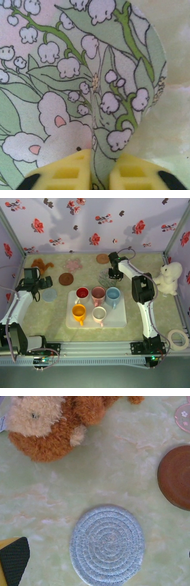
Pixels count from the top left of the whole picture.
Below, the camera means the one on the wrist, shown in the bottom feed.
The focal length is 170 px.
<question>tcp to the brown plush near column 55, row 414 along the approach axis, how far
I need it in centimetres. Roughly is fine.</question>
<answer>14</answer>
<question>Are my fingertips within 30 cm of the light blue woven coaster near column 107, row 543? (yes/no)</question>
<answer>yes</answer>
<question>How far must the arm move sideways so the gripper is aligned with the brown plush near column 55, row 414 in centimetres? Roughly is fine. Positive means left.</question>
<answer>6</answer>
